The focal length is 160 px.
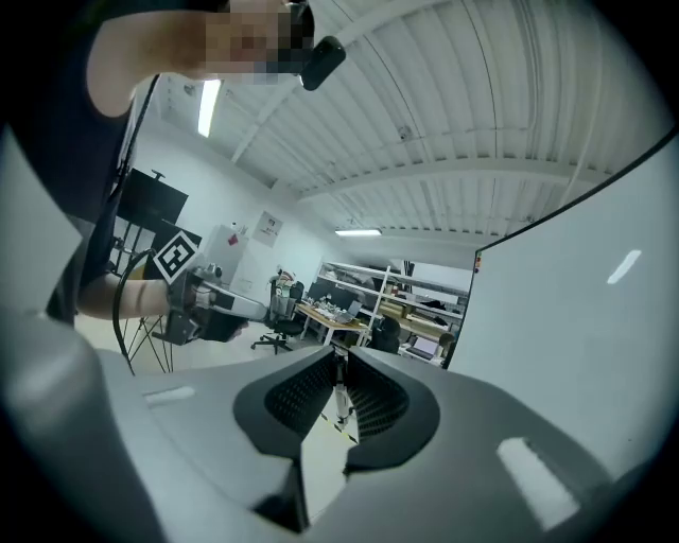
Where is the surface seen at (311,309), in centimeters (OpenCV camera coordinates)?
(-50.8, 68.8, 272.2)

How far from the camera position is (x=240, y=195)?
250.3 centimetres

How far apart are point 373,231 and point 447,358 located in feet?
7.85

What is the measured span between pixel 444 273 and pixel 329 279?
11.321 feet

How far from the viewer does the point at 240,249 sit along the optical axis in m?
2.30

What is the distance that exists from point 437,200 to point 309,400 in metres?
2.62

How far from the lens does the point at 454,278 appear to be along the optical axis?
413.6 centimetres

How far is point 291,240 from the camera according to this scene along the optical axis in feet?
10.87

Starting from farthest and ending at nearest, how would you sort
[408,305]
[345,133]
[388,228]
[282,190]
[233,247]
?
1. [388,228]
2. [282,190]
3. [408,305]
4. [233,247]
5. [345,133]

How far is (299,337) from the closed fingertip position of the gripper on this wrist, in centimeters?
333.2

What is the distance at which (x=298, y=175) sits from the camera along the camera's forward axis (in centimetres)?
260.3

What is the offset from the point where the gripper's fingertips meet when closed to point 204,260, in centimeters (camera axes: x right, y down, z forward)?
(-22.3, -6.9, 11.6)

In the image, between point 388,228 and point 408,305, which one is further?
point 388,228

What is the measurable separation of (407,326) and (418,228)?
6.091ft

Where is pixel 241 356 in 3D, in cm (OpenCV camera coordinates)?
(-127.7, 112.5, 172.5)

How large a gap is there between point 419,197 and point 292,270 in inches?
110.79

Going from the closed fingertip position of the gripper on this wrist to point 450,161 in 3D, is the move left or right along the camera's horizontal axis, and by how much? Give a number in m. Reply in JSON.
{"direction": "right", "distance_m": 1.158}

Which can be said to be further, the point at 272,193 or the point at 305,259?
the point at 305,259

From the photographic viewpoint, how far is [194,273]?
184mm

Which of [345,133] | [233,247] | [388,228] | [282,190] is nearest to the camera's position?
[345,133]

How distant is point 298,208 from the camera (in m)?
3.32

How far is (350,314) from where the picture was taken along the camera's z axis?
8.334ft

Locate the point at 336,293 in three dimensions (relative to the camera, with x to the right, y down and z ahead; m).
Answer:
(-0.075, 0.476, 3.210)

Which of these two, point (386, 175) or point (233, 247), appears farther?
point (233, 247)

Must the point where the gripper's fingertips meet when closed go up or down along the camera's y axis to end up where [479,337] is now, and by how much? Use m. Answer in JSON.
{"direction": "down", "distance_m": 0.272}

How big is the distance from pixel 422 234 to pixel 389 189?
1.22 metres

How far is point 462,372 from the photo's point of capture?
1.962ft
